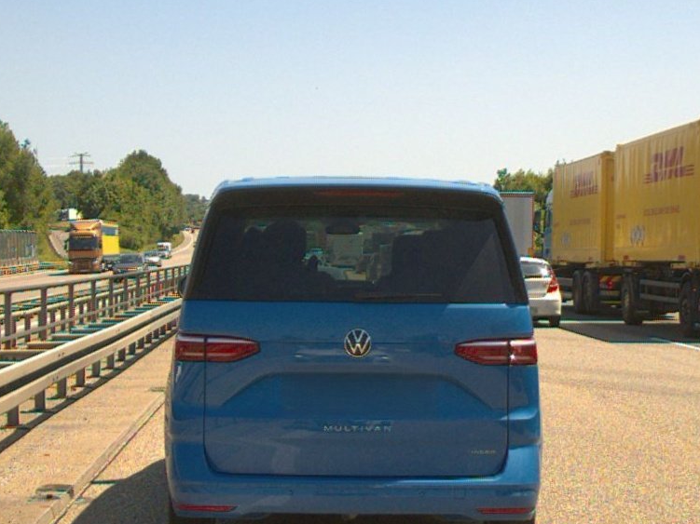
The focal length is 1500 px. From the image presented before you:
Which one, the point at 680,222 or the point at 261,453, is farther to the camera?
the point at 680,222

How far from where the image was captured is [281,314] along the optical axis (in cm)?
707

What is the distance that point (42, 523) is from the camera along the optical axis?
8108mm

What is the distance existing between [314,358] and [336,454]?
0.44 m

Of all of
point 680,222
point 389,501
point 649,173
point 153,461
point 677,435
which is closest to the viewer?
point 389,501

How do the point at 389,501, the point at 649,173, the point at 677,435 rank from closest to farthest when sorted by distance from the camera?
the point at 389,501 → the point at 677,435 → the point at 649,173

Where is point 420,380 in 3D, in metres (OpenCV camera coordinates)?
(0.34, 0.53, 7.11)

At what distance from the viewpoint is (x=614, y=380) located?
19.1 metres

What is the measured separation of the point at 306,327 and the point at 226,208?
682 mm

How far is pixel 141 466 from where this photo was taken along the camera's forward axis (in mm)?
10763

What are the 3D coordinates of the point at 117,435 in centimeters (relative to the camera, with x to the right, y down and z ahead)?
(-186, 132, 1204)

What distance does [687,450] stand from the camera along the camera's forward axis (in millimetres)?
12038

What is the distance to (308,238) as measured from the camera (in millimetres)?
7195

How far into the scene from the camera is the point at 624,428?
13.5m

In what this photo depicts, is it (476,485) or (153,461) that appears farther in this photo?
(153,461)

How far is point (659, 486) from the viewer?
10107 millimetres

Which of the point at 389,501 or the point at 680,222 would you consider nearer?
the point at 389,501

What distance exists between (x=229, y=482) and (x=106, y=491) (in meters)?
2.85

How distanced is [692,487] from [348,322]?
13.2 feet

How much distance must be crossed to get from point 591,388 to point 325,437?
36.4ft

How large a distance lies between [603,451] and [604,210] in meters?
25.9

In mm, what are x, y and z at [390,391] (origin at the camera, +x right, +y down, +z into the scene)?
(189, 581, 7076)

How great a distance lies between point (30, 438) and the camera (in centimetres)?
1175
